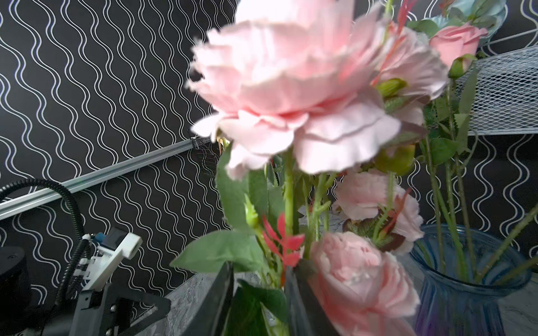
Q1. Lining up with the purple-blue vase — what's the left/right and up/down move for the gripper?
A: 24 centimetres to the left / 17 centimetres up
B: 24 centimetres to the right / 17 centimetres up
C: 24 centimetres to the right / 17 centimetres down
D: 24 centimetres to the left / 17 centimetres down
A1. C: 24 centimetres to the right / 17 centimetres down

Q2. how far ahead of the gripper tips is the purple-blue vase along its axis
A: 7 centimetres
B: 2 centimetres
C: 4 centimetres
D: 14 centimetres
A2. A: 7 centimetres

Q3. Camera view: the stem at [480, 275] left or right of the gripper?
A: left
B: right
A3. B: right

